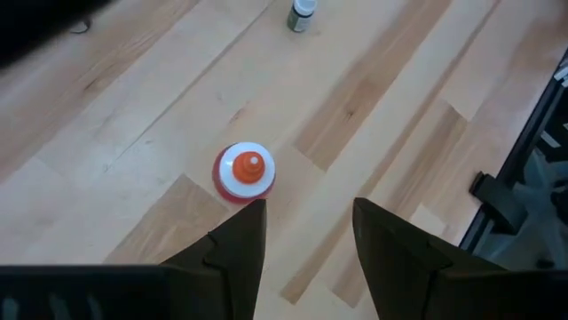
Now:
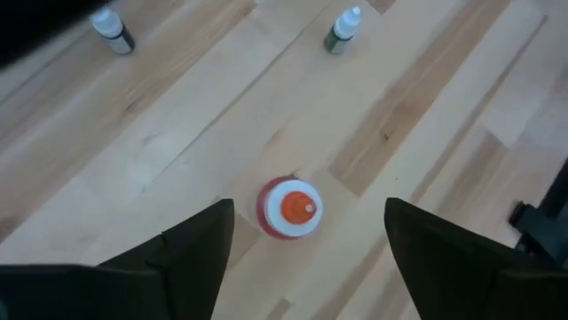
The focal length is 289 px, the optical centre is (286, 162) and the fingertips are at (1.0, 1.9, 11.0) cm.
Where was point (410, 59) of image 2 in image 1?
[371, 37]
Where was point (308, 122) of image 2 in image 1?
[272, 99]
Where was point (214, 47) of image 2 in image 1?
[175, 25]
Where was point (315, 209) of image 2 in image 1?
[263, 165]
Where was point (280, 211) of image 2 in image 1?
[231, 171]
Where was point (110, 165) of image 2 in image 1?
[69, 146]
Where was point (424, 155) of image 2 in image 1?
[388, 129]
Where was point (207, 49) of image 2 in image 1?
[168, 27]
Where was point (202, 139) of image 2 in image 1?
[165, 118]
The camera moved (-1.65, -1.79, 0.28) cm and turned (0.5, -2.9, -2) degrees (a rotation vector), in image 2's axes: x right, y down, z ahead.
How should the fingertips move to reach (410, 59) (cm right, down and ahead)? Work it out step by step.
Same point in image 1: (371, 37)
Lens distortion: small
With the camera's turn undone = (371, 37) rotated by (-0.5, 2.9, 2) degrees = (391, 41)
Disparity in x = 391 - 410 = -19 px
Pixels from centre = 391 - 286 = 105 px
Depth = (focal length · move right - pixels from centre · move ahead) / disparity = (289 · (-1.65) - 105 · 0.28) / (-19) = (-476.85 - 29.4) / (-19) = -506.25 / (-19) = 26.6 cm
Right of the camera ≈ 11.6 cm
Down from the camera ≈ -9.6 cm
From the fingertips = (right, down, depth) - fingertips = (11.6, -9.6, 26.6) - (1.0, 1.9, 11.0) = (10.6, -11.5, 15.6) cm
Would the fingertips close on that exact spot? no
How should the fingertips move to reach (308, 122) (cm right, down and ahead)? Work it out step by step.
Same point in image 1: (272, 99)
Lens distortion: small
With the camera's turn undone = (272, 99) rotated by (-0.5, 2.9, 2) degrees = (289, 102)
Disparity in y = 102 - 122 = -20 px
Pixels from centre = 102 - 162 = -60 px
Depth = (focal length · move down - pixels from centre · move ahead) / disparity = (289 · (-1.79) - (-60) · 0.28) / (-20) = (-517.31 - (-16.8)) / (-20) = -500.51 / (-20) = 25.0 cm
Right of the camera = (x - centre x) · depth / focal length = (308 - 286) · 25.0 / 289 = 1.9 cm
Down from the camera = (y - centre y) · depth / focal length = (122 - 162) · 25.0 / 289 = -3.5 cm
From the fingertips = (right, down, depth) - fingertips = (1.9, -3.5, 25.0) - (1.0, 1.9, 11.0) = (0.9, -5.4, 14.0) cm
Would the fingertips close on that exact spot? no
